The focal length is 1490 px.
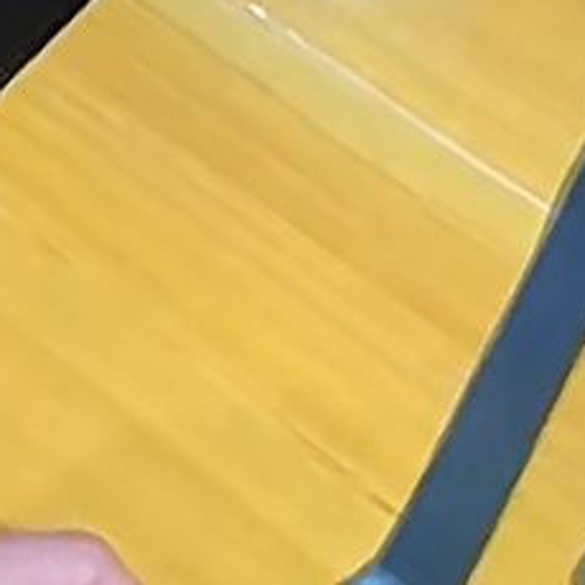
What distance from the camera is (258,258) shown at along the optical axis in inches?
14.70

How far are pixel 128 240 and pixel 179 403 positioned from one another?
46 mm

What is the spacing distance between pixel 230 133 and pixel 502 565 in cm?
13.2

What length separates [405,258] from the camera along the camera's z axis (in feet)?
1.221

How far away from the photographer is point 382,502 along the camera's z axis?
0.342 meters

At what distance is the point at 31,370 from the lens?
1.174 ft

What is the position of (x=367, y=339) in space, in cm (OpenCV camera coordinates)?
(1.8, 1.1, 36.3)

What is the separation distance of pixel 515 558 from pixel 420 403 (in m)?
0.043

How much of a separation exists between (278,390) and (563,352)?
69 mm

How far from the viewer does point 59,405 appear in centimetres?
35.5

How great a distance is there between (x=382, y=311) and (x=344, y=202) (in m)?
0.032

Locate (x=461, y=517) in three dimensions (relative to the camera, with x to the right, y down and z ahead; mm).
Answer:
(38, 51, 339)

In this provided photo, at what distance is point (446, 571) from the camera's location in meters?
0.333

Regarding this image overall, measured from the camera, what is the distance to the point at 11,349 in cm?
36.0

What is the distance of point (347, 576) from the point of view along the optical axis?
33.5cm

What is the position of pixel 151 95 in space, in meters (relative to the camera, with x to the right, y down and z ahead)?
(-0.037, -0.051, 0.391)

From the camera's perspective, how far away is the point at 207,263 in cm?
37.2

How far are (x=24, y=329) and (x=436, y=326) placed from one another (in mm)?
99
